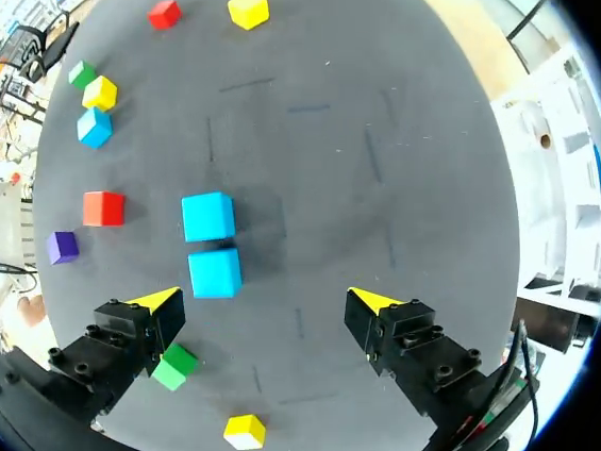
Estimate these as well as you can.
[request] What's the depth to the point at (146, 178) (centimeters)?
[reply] Maybe 16.4 cm.
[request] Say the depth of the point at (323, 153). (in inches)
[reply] It's roughly 6.7 in from the lens.
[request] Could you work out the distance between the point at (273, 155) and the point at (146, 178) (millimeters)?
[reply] Roughly 118 mm in a straight line.
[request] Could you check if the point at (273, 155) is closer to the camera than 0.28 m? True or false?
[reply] true
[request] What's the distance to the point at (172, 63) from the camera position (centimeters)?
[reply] Depth: 16.3 cm.
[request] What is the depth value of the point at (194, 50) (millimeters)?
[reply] The depth is 164 mm.
